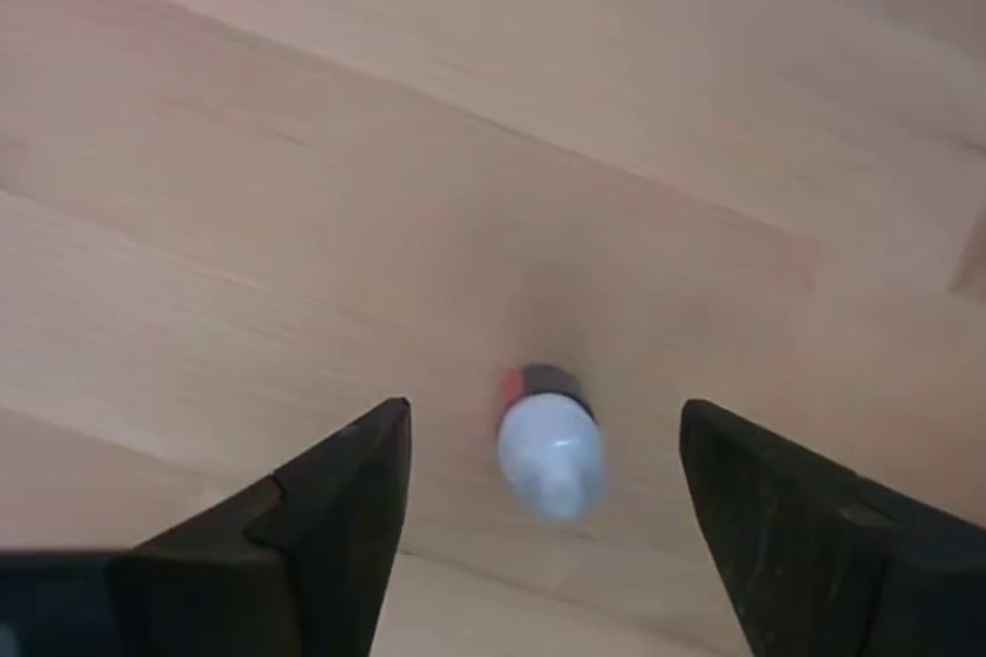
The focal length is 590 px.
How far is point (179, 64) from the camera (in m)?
0.12
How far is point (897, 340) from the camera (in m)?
0.12
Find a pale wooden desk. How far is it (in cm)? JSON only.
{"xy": [194, 239], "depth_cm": 12.4}
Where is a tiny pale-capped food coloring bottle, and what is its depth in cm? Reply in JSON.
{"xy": [550, 442], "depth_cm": 10.9}
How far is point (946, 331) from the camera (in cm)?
12.1
